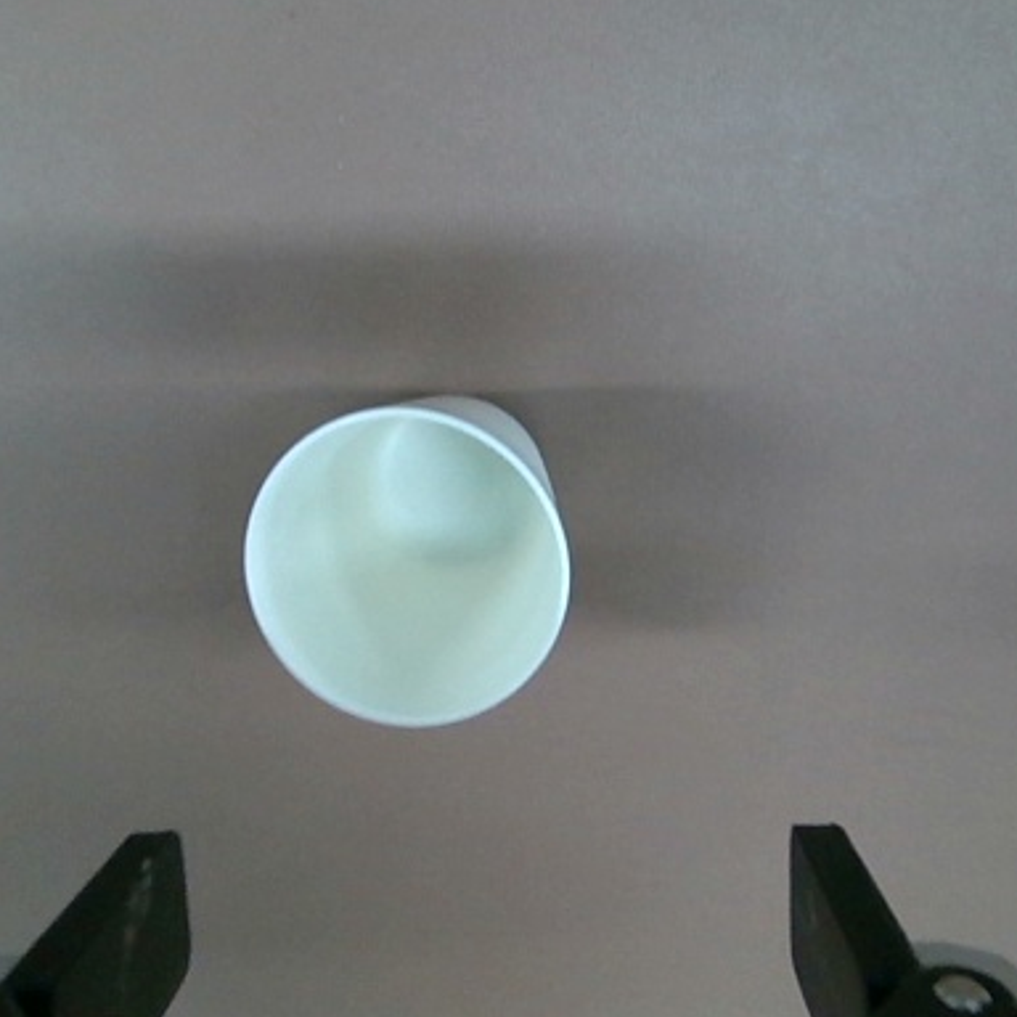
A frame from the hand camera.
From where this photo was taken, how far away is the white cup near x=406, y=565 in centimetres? Roughly 30.8 cm from the viewpoint.
